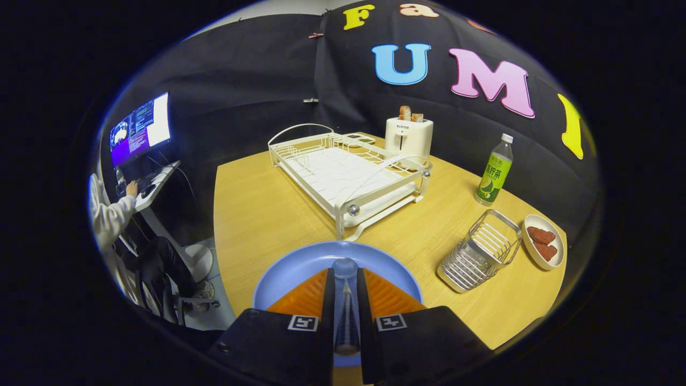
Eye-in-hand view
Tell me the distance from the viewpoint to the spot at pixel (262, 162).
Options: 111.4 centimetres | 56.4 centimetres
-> 56.4 centimetres
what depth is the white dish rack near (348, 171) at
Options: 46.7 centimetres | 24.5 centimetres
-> 46.7 centimetres
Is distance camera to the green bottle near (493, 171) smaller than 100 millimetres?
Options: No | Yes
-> No
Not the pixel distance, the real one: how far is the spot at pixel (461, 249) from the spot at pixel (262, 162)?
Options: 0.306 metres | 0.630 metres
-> 0.630 metres
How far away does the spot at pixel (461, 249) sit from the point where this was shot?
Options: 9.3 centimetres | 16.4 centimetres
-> 16.4 centimetres
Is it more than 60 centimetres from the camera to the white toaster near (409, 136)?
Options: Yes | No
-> No
